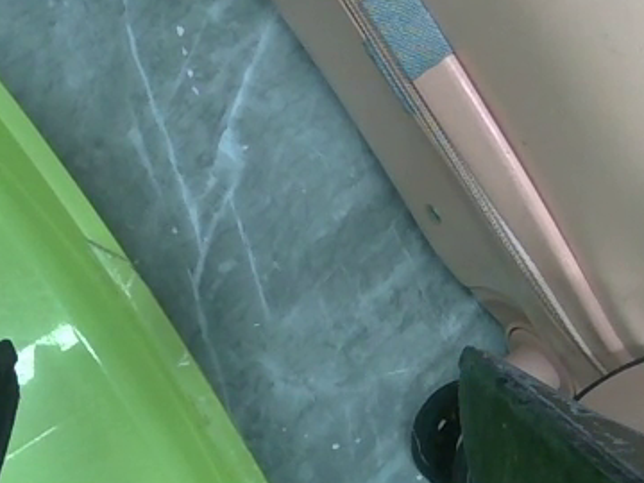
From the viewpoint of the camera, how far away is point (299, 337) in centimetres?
36.4

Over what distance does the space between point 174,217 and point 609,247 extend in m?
0.200

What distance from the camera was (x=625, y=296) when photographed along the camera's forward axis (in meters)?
0.230

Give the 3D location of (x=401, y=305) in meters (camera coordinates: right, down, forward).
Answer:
(0.038, 0.031, 0.378)

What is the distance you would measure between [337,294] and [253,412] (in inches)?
2.69

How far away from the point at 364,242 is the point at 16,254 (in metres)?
0.161

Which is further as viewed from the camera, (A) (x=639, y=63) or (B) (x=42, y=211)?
(B) (x=42, y=211)

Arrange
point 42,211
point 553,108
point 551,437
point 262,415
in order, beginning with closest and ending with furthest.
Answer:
point 551,437, point 553,108, point 42,211, point 262,415

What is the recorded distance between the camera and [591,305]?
242 mm

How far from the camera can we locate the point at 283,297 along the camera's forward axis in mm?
364

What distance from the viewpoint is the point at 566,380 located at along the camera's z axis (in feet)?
1.022

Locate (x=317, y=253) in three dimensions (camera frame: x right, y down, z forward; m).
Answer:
(-0.003, 0.006, 0.371)

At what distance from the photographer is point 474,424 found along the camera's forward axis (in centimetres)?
14.0

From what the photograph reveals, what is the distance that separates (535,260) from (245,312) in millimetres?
153

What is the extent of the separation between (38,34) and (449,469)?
10.76 inches

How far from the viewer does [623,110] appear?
0.197 metres

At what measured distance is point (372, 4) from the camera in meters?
0.249

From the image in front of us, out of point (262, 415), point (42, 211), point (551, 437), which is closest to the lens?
point (551, 437)

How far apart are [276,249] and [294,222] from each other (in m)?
0.016

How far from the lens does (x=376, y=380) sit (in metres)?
0.371

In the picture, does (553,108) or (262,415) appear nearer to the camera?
(553,108)

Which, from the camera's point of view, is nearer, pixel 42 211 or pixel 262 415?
pixel 42 211

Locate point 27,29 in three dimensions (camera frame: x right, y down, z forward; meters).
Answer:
(-0.136, -0.097, 0.349)
